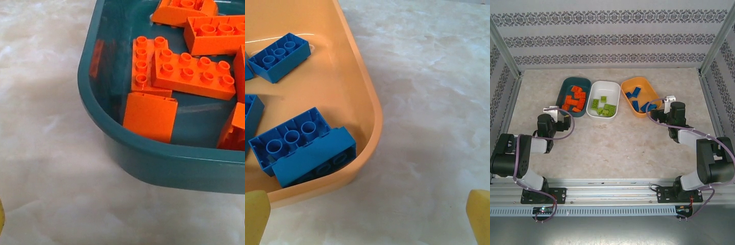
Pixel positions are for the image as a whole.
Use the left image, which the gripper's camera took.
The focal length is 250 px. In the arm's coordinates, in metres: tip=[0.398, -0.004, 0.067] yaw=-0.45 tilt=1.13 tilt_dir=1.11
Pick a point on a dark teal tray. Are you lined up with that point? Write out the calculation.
Dark teal tray: at (176, 168)
Going straight down, the gripper lands at: (123, 242)
Gap right in the picture ~ 0.023 m
Gap up in the picture ~ 0.020 m
Picture right, in the arm's axes = (cos(yaw), sin(yaw)) = (cos(-0.45), sin(-0.45)) = (0.900, -0.435)
Picture up, in the arm's axes = (-sin(yaw), cos(yaw)) = (0.435, 0.900)
Move = gap right * picture right + gap up * picture up = 0.023 * (0.900, -0.435) + 0.020 * (0.435, 0.900) = (0.029, 0.008) m
Target = tip + move = (0.398, -0.004) + (0.029, 0.008) = (0.427, 0.004) m
Distance to move = sqrt(0.029**2 + 0.008**2) = 0.030 m
Lined up (within 0.02 m)? 0.030 >= 0.02, so no
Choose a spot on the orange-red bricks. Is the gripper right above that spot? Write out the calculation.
Orange-red bricks: at (192, 71)
Going straight down, the gripper lands at: (123, 242)
Gap right in the picture ~ 0.051 m
Gap up in the picture ~ 0.109 m
Picture right, in the arm's axes = (cos(yaw), sin(yaw)) = (cos(-0.45), sin(-0.45)) = (0.900, -0.435)
Picture up, in the arm's axes = (-sin(yaw), cos(yaw)) = (0.435, 0.900)
Move = gap right * picture right + gap up * picture up = 0.051 * (0.900, -0.435) + 0.109 * (0.435, 0.900) = (0.093, 0.076) m
Target = tip + move = (0.398, -0.004) + (0.093, 0.076) = (0.491, 0.072) m
Distance to move = sqrt(0.093**2 + 0.076**2) = 0.120 m
Lined up (within 0.02 m)? 0.120 >= 0.02, so no
